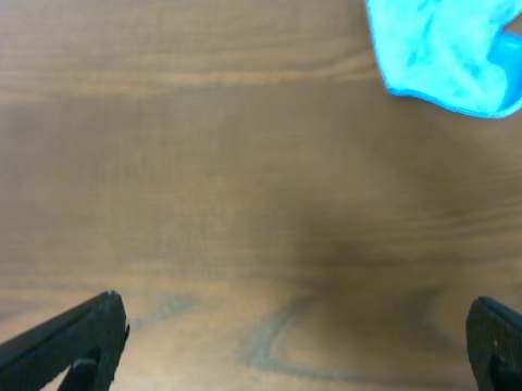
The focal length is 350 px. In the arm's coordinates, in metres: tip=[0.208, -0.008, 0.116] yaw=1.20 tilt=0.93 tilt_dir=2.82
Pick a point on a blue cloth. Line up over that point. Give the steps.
Blue cloth: at (461, 64)
Spot straight below the gripper: (305, 356)
Error right in the image ≈ 0.131 m
Error up in the image ≈ 0.217 m
Image right, in the arm's axes = (cos(yaw), sin(yaw)) = (cos(1.20), sin(1.20)) = (0.362, 0.932)
Image up, in the arm's axes = (-sin(yaw), cos(yaw)) = (-0.932, 0.362)
Move = error right × image right + error up × image up = 0.131 × (0.362, 0.932) + 0.217 × (-0.932, 0.362) = (-0.155, 0.201) m
New position = tip + move = (0.208, -0.008) + (-0.155, 0.201) = (0.053, 0.193) m
Length of the move = √((-0.155)² + 0.201²) = 0.254 m
Lined up before the move (within 0.02 m)? 0.254 ≥ 0.02, so no
